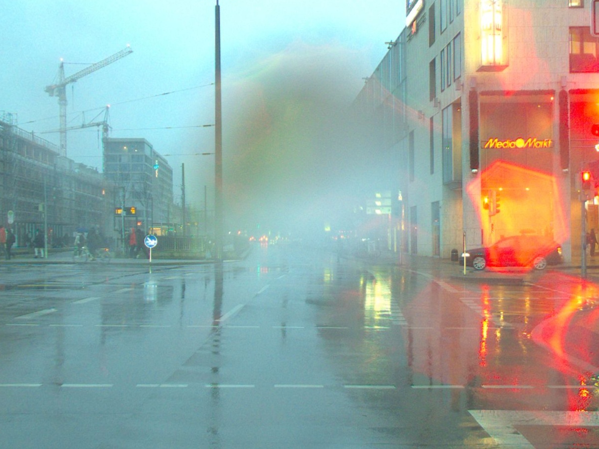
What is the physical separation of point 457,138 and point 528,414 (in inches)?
1678

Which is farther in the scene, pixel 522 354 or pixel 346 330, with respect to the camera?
pixel 346 330

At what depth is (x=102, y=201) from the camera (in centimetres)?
3879

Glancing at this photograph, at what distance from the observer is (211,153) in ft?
150

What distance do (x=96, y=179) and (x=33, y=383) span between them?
105 feet

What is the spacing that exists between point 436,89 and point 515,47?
42.2 meters

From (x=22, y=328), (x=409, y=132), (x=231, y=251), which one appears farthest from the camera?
(x=409, y=132)

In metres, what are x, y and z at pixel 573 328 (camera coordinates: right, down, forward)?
(4.35, 1.58, 12.61)

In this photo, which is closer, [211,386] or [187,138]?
[211,386]

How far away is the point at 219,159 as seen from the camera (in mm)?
45717

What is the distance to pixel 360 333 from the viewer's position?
185 feet

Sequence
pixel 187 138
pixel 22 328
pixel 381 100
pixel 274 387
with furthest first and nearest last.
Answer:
pixel 381 100
pixel 187 138
pixel 22 328
pixel 274 387

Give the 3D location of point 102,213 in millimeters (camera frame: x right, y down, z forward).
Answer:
(-9529, -512, 38900)

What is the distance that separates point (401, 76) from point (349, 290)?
1483 cm

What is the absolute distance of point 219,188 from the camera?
4564 centimetres

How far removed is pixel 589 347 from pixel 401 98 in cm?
4678

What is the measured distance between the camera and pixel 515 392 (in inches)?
304

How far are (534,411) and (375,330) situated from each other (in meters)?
50.1

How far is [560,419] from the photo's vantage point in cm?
660

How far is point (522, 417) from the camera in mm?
6732

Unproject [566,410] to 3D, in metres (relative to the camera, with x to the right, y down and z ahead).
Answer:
(2.27, 1.51, 6.74)

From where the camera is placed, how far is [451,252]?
50.8 m

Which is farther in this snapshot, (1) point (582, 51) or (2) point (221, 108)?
(2) point (221, 108)
